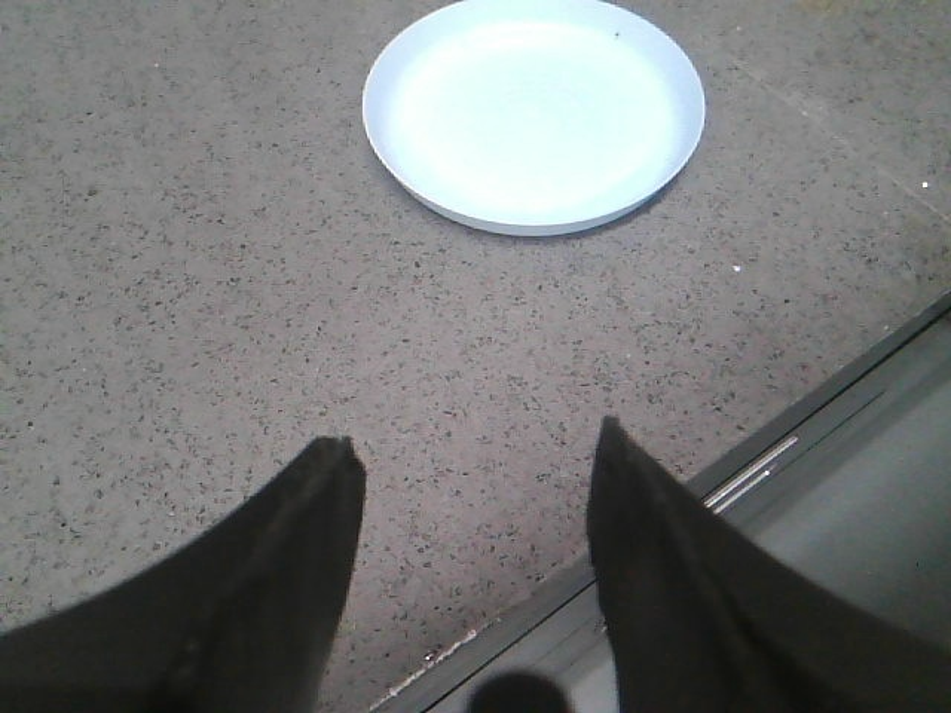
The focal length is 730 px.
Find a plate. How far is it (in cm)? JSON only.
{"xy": [529, 118], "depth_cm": 40.8}
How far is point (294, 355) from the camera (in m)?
0.335
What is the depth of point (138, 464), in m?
0.308
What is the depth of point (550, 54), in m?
0.438
